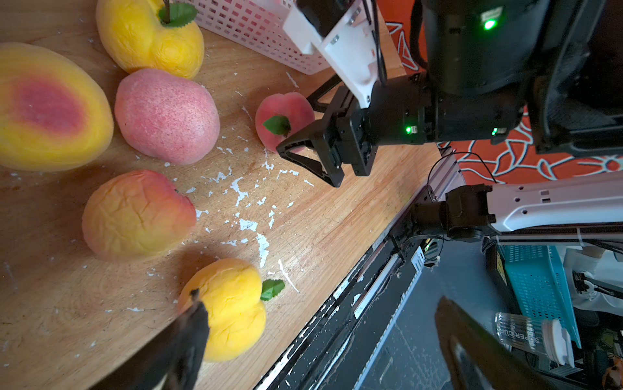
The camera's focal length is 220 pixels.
The leaf at column 273, row 286 and the yellow peach at column 57, row 126: which one is closer to the gripper's fingertips? The leaf
Is the yellow-orange peach at column 139, row 218 left of the claw? Yes or no? Yes
With respect to the picture, does the yellow peach at column 57, row 126 head down or up to reach the yellow-orange peach at column 139, row 218? Down
